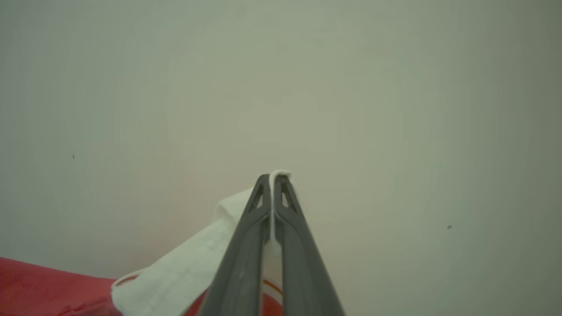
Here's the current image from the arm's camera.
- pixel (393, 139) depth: 293 millimetres.
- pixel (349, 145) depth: 300 millimetres.
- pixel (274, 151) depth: 312 millimetres.
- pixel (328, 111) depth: 298 millimetres.
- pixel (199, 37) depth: 305 millimetres.
